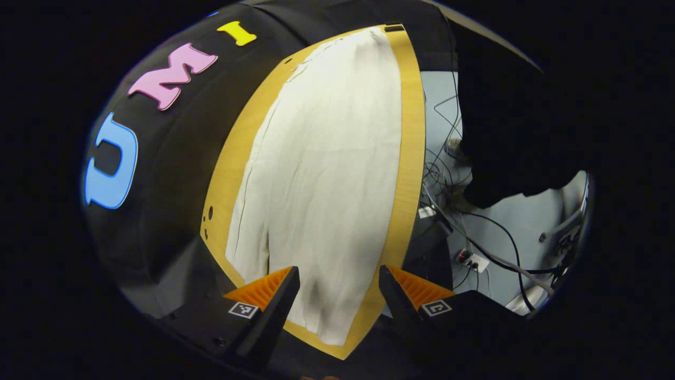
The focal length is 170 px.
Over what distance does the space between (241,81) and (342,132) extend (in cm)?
62.9

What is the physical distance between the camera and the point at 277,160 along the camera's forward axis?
0.293 meters

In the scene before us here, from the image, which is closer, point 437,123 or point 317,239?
point 317,239

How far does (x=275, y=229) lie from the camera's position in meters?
0.249

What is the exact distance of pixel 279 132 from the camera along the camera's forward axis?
320 mm

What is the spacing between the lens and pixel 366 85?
0.224m

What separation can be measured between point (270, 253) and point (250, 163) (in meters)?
0.241

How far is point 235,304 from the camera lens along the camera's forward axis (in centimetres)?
6.3

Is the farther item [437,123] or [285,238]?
[437,123]

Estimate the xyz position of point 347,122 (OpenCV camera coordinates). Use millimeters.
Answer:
(14, -109, 225)

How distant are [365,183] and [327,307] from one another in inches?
7.22

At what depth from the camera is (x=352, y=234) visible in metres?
0.180

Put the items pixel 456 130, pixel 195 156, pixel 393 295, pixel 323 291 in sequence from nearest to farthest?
pixel 393 295
pixel 323 291
pixel 195 156
pixel 456 130

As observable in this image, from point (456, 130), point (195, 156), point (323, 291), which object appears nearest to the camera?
point (323, 291)

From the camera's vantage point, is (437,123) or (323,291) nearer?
(323,291)

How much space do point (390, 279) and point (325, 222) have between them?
0.113 meters

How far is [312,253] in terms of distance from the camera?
0.201 m

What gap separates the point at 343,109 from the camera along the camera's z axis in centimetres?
23.6

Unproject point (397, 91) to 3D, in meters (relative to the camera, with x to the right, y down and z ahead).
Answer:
(0.086, -0.160, 0.194)

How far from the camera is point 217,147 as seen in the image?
57.5cm

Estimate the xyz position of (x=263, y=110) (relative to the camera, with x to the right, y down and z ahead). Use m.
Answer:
(-0.226, -0.275, 0.433)

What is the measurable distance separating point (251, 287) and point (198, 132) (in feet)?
2.228

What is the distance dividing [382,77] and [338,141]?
152mm
